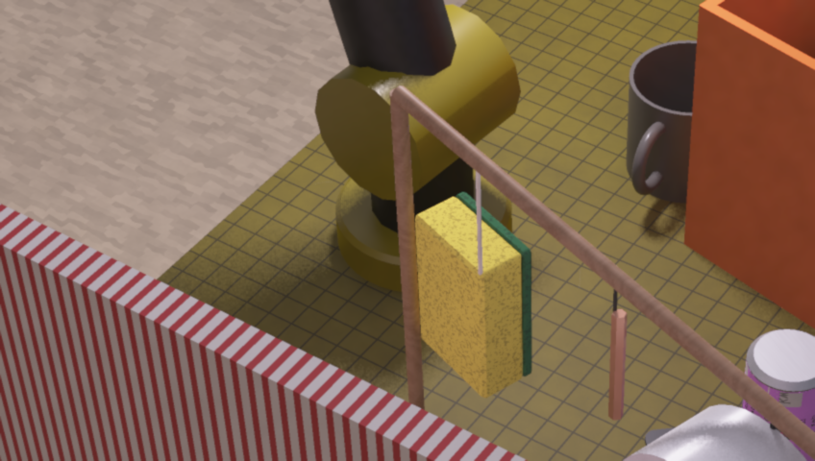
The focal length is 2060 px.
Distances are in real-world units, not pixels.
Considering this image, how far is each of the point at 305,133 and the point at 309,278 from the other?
1.119 metres

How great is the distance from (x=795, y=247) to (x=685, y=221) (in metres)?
0.108

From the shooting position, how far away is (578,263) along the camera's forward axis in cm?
153.2

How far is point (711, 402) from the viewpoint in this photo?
56.01 inches

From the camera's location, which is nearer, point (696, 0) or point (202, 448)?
point (202, 448)

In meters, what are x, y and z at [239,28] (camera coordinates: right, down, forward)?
(-0.229, -0.276, 2.814)

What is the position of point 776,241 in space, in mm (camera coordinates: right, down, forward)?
(261, 8, 1457)

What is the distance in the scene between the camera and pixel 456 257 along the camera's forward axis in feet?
3.655

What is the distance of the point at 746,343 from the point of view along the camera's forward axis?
146.4cm

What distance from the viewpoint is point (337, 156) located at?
1.480 metres

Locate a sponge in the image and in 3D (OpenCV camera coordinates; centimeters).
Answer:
(473,302), at (3.6, 3.9, 111.9)

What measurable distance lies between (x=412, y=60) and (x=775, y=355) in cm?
33.1

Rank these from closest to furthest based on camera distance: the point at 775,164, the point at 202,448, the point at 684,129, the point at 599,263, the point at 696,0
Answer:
the point at 202,448 < the point at 599,263 < the point at 775,164 < the point at 684,129 < the point at 696,0

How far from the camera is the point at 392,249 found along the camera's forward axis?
4.925 feet

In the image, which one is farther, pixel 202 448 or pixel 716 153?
pixel 716 153

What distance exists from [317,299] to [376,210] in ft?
0.257

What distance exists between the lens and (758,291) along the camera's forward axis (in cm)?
150.1

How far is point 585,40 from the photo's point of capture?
1735mm
